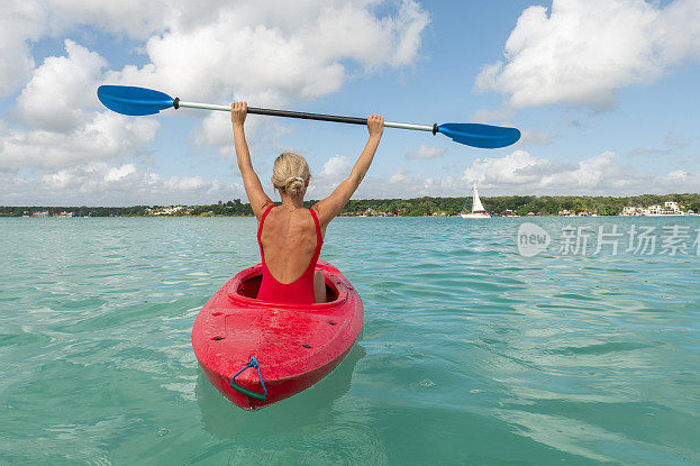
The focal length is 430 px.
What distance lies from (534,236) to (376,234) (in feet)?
38.1

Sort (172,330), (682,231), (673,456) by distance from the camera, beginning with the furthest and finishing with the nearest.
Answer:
(682,231) → (172,330) → (673,456)

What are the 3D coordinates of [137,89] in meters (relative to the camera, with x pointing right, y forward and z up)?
(-3.19, 6.18, 2.15)

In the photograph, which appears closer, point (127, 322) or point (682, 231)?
point (127, 322)

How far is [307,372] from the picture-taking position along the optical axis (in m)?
3.11

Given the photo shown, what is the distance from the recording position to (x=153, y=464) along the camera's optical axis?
8.40 ft

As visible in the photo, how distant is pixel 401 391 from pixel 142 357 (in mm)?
2746

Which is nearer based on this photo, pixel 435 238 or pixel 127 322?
pixel 127 322

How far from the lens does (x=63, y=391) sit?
352 cm

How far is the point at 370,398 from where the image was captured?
3593mm

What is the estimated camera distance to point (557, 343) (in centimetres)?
519

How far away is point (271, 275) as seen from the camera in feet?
12.9

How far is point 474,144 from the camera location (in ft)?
22.7

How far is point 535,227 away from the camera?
49.4m

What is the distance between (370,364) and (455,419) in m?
1.30

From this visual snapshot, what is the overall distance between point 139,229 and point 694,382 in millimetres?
50673

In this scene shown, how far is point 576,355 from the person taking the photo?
4.77 meters

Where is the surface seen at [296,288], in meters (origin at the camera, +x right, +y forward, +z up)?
(-0.51, 3.94, -0.52)

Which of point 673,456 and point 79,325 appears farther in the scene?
point 79,325

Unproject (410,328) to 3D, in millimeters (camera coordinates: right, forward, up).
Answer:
(804, 5828, -1301)

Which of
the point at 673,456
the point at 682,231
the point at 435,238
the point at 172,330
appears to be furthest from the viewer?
the point at 682,231

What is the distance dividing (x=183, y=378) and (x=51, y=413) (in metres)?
1.06

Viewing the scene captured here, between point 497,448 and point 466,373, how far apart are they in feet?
4.41
